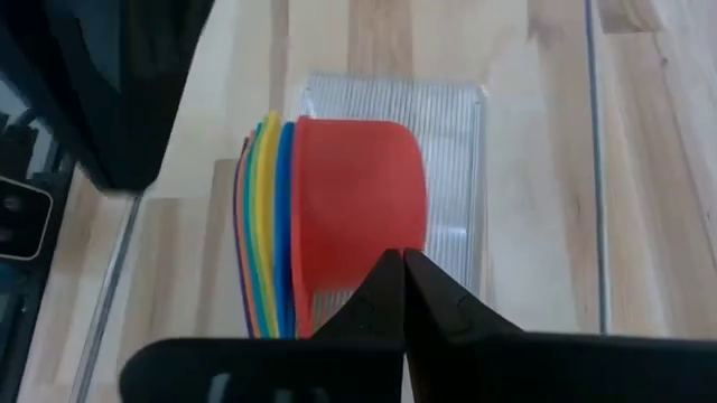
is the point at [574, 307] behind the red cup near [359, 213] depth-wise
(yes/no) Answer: Yes.
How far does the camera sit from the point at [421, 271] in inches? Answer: 3.5 inches.
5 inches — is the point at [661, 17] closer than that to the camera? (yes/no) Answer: No.
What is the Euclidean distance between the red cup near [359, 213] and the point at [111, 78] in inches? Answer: 3.4 inches.
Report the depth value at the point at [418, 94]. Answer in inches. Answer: 9.7 inches.
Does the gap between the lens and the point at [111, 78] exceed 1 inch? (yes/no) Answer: Yes.
